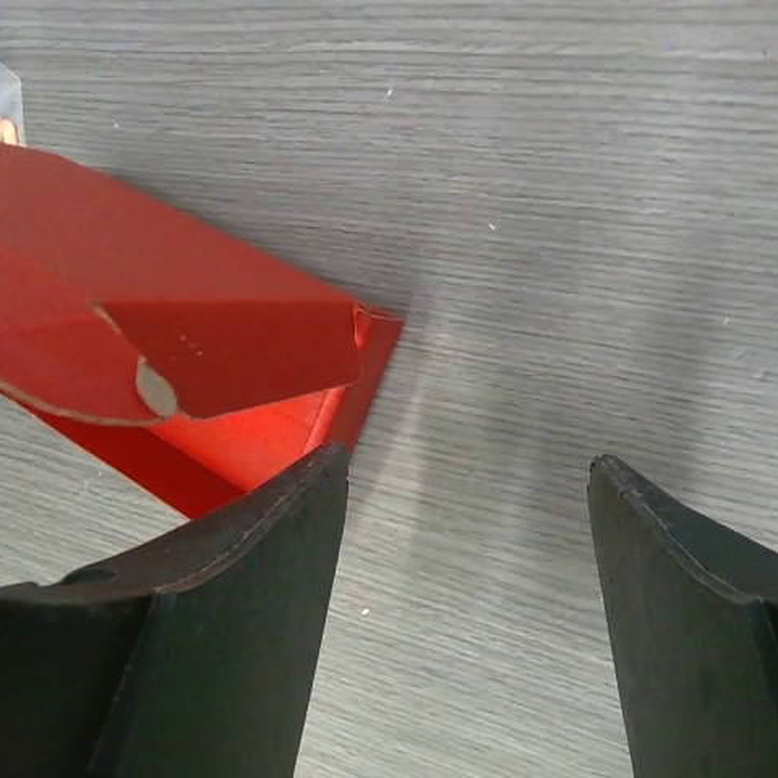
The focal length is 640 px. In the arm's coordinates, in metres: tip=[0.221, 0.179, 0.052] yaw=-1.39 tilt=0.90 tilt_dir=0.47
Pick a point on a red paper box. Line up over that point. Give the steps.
Red paper box: pixel (170, 347)
Going straight down, the gripper lands at: (512, 446)
Offset right in the picture ≈ -0.035 m
Offset up in the picture ≈ 0.026 m
Picture right, in the arm's axes = (cos(yaw), sin(yaw)) = (cos(-1.39), sin(-1.39)) = (0.180, -0.984)
Picture up, in the arm's axes = (-sin(yaw), cos(yaw)) = (0.984, 0.180)
Move = offset right * picture right + offset up * picture up = -0.035 * (0.180, -0.984) + 0.026 * (0.984, 0.180) = (0.019, 0.039) m
Goal = tip + move = (0.221, 0.179) + (0.019, 0.039) = (0.240, 0.218) m
Length of the move = sqrt(0.019^2 + 0.039^2) = 0.043 m
Lined up already (within 0.02 m)? 0.043 >= 0.02, so no
